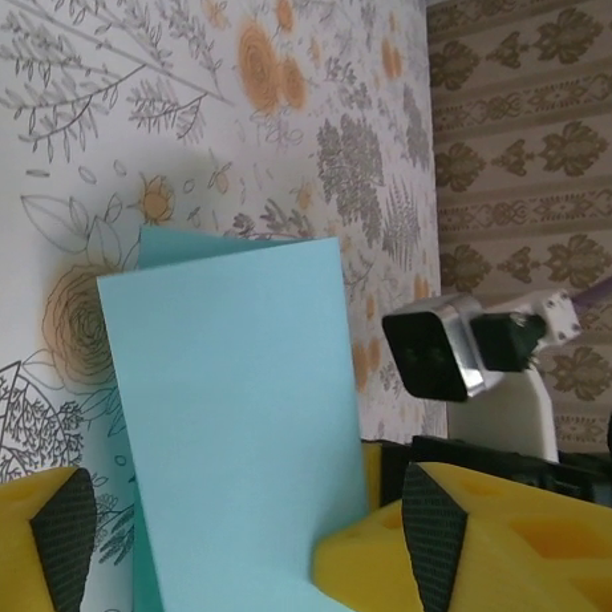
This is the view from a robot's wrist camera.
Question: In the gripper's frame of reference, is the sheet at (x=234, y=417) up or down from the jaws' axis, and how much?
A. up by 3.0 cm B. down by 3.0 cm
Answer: B

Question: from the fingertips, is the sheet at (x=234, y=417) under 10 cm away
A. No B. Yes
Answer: B

